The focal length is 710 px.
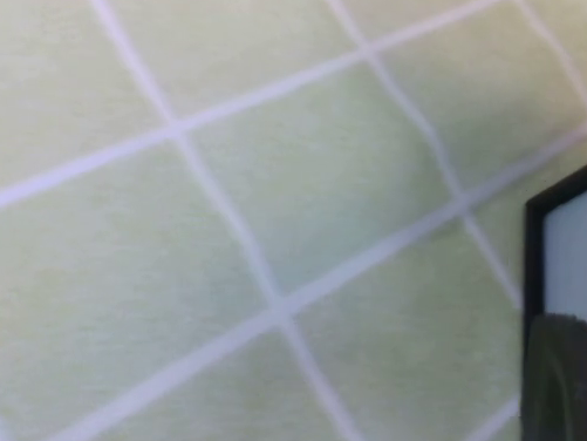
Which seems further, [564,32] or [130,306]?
[564,32]

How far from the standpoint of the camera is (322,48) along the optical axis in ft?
0.492

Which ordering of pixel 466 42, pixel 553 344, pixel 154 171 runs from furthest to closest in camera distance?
pixel 466 42
pixel 154 171
pixel 553 344

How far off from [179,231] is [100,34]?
4.1 centimetres

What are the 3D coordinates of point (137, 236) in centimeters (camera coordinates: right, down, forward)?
(-2.7, 0.3, 12.2)

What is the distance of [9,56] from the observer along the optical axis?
0.126 metres

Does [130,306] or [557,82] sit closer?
[130,306]

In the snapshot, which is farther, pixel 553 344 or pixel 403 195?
pixel 403 195

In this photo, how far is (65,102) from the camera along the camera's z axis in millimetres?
127

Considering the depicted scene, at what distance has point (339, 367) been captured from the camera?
127 mm

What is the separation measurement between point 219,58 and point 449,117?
2.03 inches

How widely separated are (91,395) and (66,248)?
24 millimetres

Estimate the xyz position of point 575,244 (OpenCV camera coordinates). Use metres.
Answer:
(0.057, 0.005, 0.141)

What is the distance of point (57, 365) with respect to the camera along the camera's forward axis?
111 mm

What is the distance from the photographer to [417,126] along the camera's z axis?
151mm

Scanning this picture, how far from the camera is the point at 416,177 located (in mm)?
146

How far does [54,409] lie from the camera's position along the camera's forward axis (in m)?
0.109

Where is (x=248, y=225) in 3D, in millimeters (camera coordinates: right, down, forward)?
(-8, 1, 130)

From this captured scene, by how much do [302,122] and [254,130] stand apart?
0.011m

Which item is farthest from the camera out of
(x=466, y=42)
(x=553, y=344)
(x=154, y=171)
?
(x=466, y=42)

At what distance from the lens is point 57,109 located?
126 mm

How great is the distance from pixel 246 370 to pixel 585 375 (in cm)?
5.5
